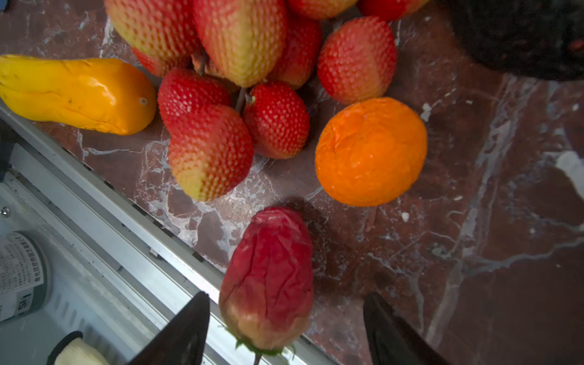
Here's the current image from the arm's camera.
please estimate depth for the strawberry at (269,269) -> 96 mm
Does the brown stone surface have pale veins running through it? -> Yes, pale veins run through the brown stone surface.
which one closer to camera, point (151,239) or point (160,21)? -> point (160,21)
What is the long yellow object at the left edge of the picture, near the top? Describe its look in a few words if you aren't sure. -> A yellow, elongated fruit or vegetable
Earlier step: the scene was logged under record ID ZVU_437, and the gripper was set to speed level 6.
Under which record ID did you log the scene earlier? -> The scene was logged under record ID ZVU_437.
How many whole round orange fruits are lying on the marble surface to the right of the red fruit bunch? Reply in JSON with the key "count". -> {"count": 1}
